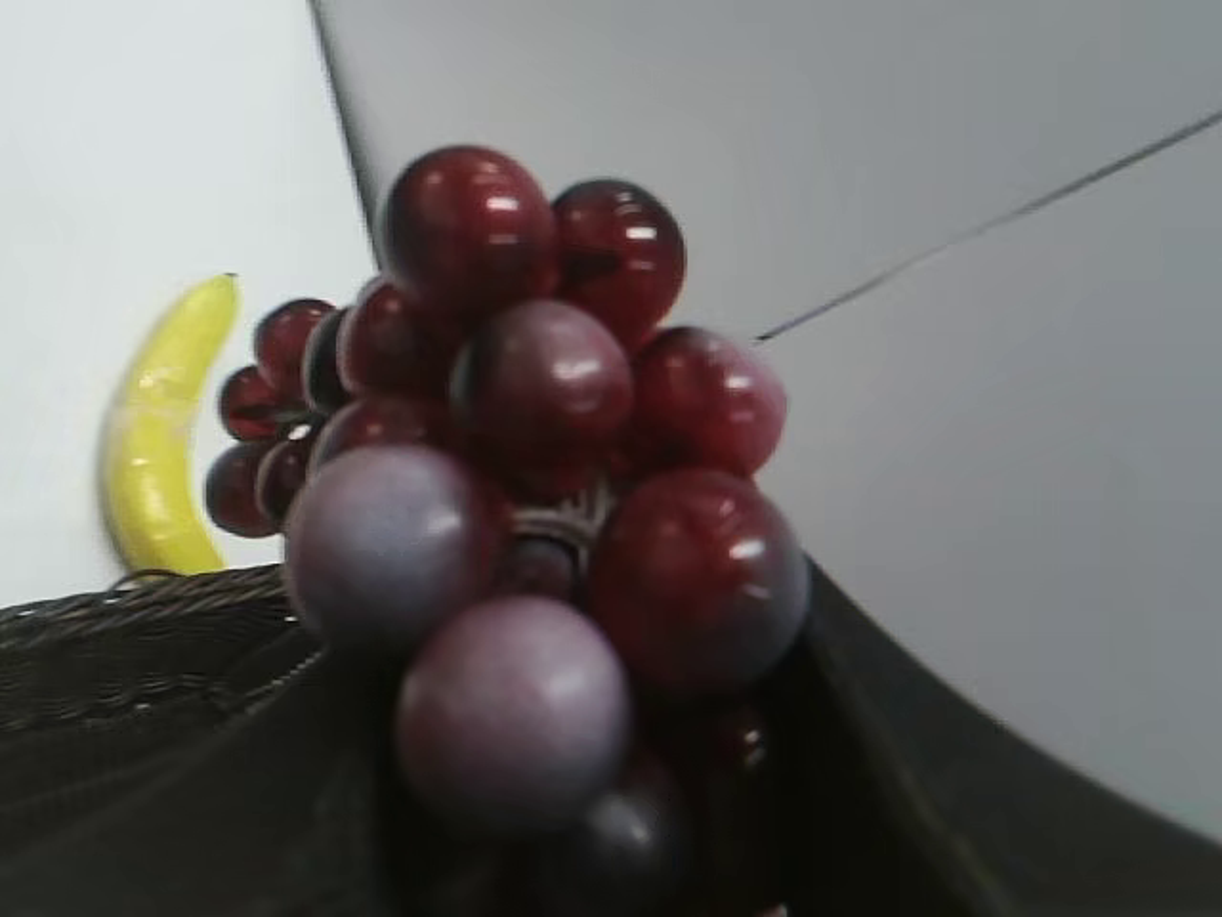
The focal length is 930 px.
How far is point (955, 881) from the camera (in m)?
0.056
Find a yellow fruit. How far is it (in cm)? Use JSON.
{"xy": [159, 533], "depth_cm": 44.0}
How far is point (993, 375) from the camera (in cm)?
49.4
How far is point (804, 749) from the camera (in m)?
0.091
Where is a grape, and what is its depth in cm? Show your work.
Position in the image: (510, 721)
Endpoints: (512, 598), (512, 833)
Apparent size = 833 − 598 = 235 px
Physical size ≈ 1.9 cm
Distance from the camera = focal length × physical size ÷ apparent size = 930 × 1.9 ÷ 235 = 7.5 cm
